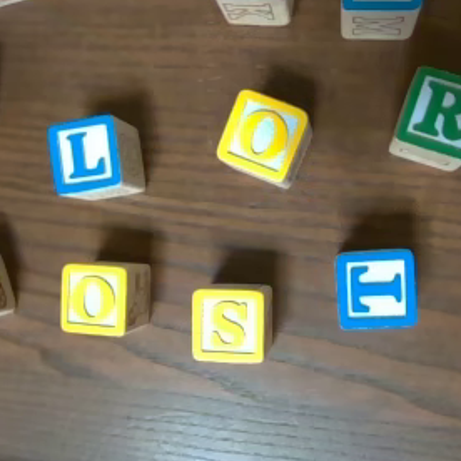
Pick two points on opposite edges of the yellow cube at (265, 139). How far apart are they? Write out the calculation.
Real size ~ 3.0 cm
Edge pixels: (252, 174), (280, 102)
Apparent size = sqrt((280 - 252)**2 + (174 - 102)**2) = 77 px
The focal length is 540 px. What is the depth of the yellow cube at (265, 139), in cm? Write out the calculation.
Depth = focal length * real size / apparent size = 540 * 3.0 / 77 = 21.0 cm
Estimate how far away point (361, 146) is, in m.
0.239
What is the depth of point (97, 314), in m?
0.233
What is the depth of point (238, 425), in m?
0.258
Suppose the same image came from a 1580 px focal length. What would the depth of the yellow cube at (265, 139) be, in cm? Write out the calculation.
Depth = focal length * real size / apparent size = 1580 * 3.0 / 77 = 61.6 cm
